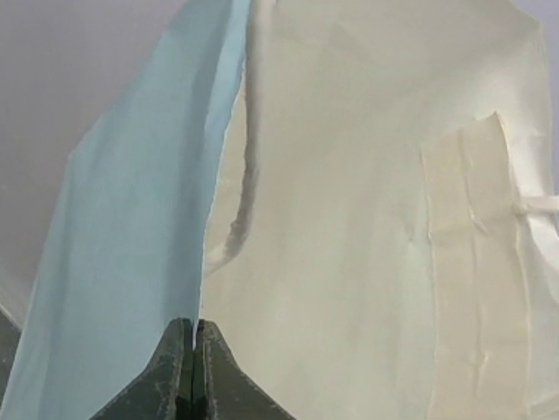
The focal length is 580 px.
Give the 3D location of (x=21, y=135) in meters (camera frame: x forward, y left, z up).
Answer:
(0.556, 0.257, 0.075)

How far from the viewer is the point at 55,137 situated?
0.539 metres

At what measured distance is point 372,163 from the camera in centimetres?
32.0

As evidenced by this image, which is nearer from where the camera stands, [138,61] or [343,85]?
[343,85]

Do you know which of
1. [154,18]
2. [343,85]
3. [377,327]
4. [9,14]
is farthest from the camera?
[9,14]

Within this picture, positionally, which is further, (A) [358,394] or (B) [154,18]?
(B) [154,18]

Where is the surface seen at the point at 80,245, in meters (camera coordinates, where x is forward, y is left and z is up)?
(0.261, 0.093, -0.016)

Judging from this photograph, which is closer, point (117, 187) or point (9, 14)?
point (117, 187)

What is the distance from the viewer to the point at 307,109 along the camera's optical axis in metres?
0.299

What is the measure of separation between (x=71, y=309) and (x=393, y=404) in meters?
0.177

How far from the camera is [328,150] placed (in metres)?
0.315

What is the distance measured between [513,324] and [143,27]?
1.121 ft

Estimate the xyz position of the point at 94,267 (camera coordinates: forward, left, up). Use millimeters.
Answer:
(239, 79, -25)

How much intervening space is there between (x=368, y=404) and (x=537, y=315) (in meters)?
0.096

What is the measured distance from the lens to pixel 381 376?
31.5 centimetres

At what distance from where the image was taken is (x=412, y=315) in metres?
0.320

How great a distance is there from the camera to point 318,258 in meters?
0.320

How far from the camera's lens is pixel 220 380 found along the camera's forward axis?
0.100 meters

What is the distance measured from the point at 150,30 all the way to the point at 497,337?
13.13 inches

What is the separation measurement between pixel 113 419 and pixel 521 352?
0.889 ft

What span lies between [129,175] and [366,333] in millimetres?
156

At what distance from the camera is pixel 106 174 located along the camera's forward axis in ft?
0.875

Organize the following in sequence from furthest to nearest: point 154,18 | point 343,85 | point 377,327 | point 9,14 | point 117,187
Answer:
point 9,14 → point 154,18 → point 377,327 → point 343,85 → point 117,187
